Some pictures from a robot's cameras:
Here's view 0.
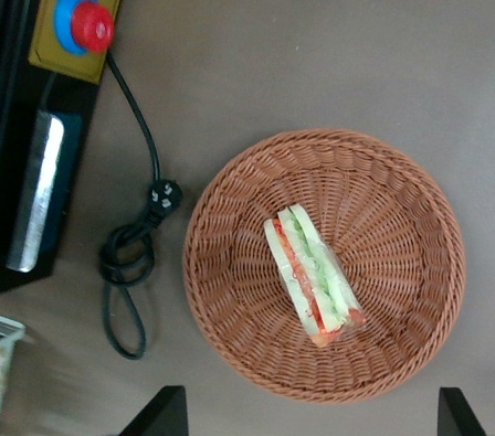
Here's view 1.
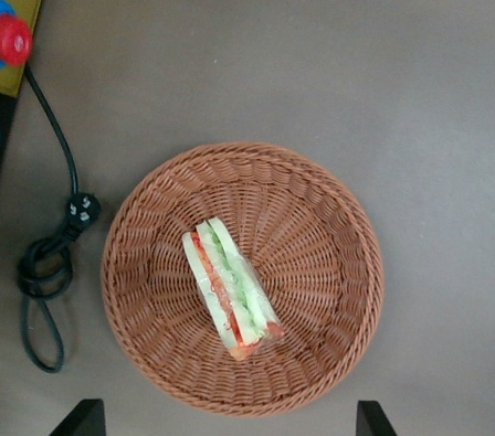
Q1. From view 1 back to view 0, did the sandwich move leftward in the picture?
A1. no

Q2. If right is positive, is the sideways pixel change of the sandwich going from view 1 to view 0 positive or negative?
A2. positive

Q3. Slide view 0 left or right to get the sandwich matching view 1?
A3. left

